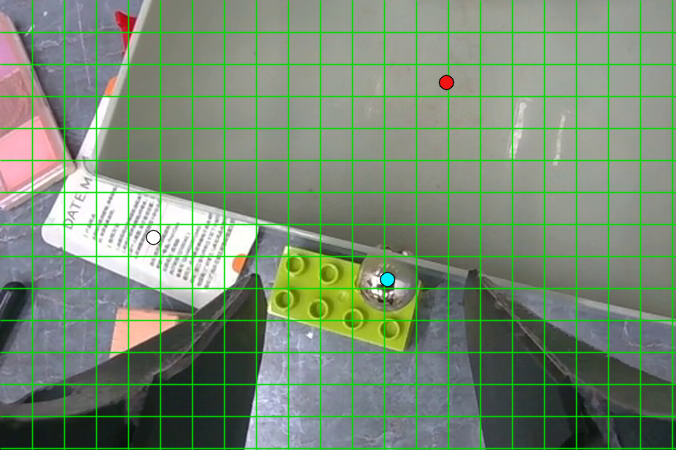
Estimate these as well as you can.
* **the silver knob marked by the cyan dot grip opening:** 2.1 centimeters
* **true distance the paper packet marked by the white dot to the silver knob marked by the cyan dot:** 13.6 centimeters
